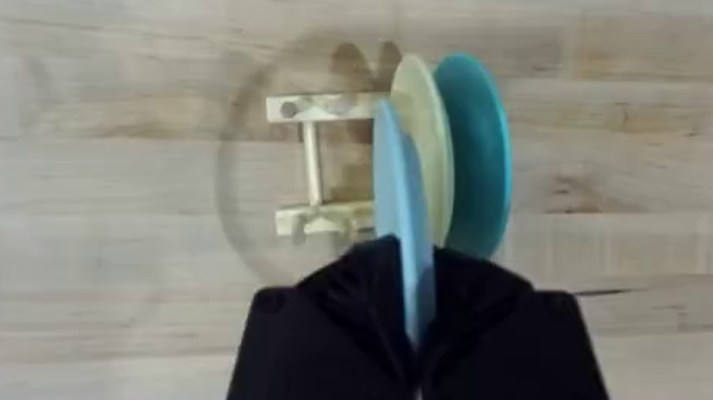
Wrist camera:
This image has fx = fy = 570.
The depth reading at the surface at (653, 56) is 0.37 metres.
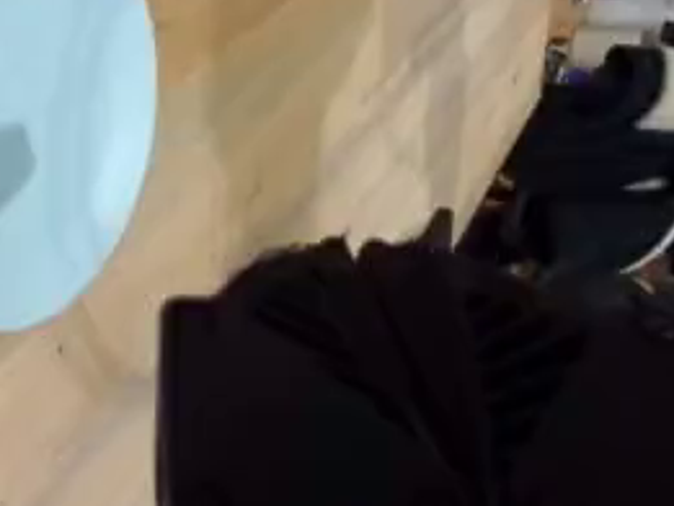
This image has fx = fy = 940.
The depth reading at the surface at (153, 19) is 0.30 metres.
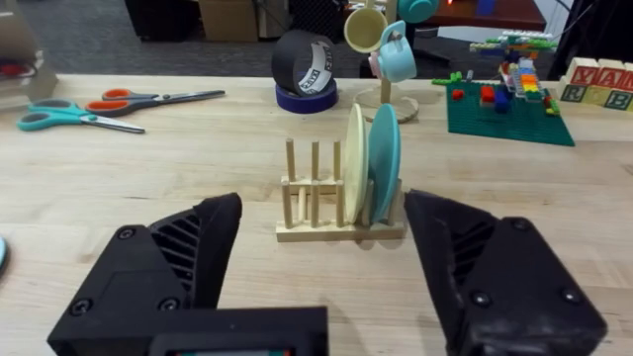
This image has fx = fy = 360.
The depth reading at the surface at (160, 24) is 3.08 metres.
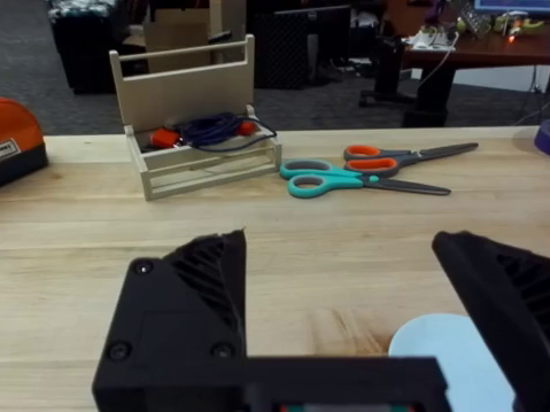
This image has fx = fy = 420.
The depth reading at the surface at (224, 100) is 0.58 metres.
